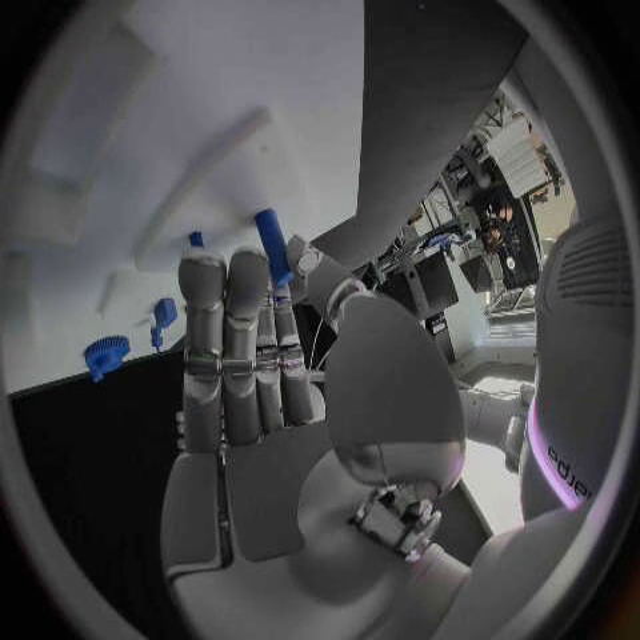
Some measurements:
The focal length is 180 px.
Please report the distance between the lens and the short blue plastic cylinder at column 272, row 244.
[A] 26.3cm
[B] 17.3cm
[C] 11.4cm
[D] 7.5cm
Answer: C
How far away from the viewer does the spot at pixel column 423, row 315 sit?
[A] 211.7cm
[B] 415.2cm
[C] 107.9cm
Answer: C
How far apart, point to point, are the short blue plastic cylinder at column 272, row 244 and the spot at pixel column 423, row 315?
[A] 122.1cm
[B] 188.6cm
[C] 79.1cm
Answer: A
Could you check if the spot at pixel column 190, row 200 is closer to the camera than 18cm?
[A] Yes
[B] No
Answer: A
Which one is more distant from the lens: the spot at pixel column 202, row 142 or the spot at pixel column 316, row 175?
[A] the spot at pixel column 316, row 175
[B] the spot at pixel column 202, row 142
Answer: A
Depth reading at the spot at pixel column 424, row 280?
[A] 200.8cm
[B] 105.7cm
Answer: B
What's the camera depth reading for the spot at pixel column 412, row 134?
[A] 11.0cm
[B] 15.7cm
Answer: A
distance camera the spot at pixel column 307, row 151
[A] 16.0cm
[B] 9.2cm
[C] 5.3cm
Answer: B
